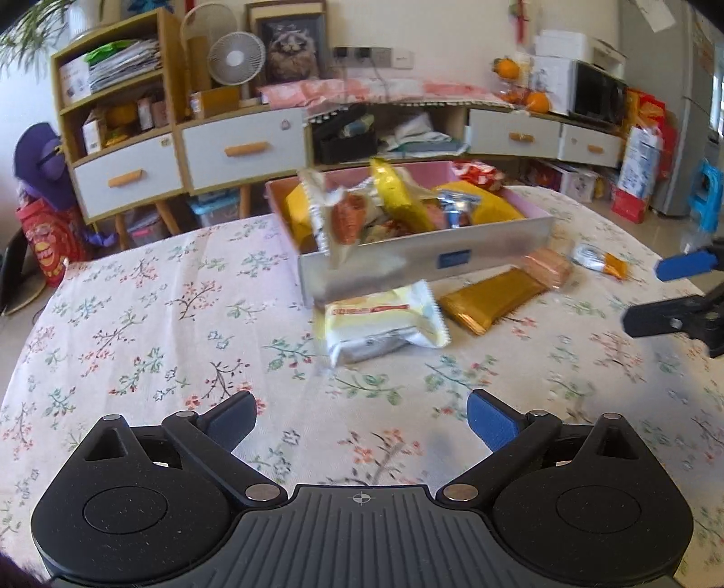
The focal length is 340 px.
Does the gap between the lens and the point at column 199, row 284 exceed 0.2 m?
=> yes
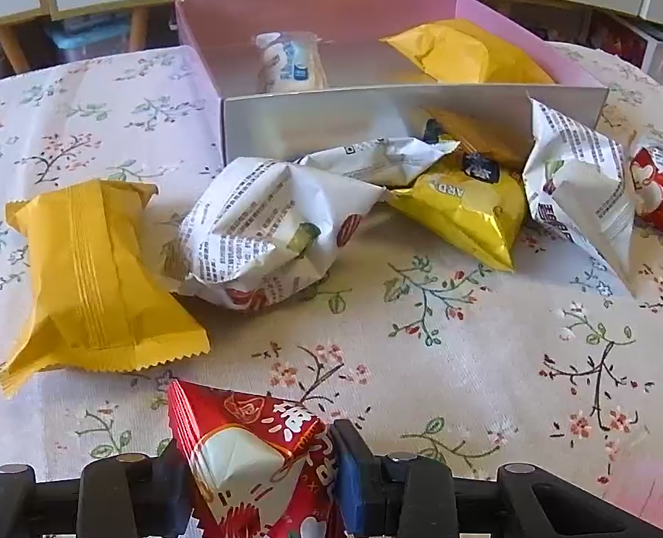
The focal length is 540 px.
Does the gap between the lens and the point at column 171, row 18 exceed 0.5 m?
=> yes
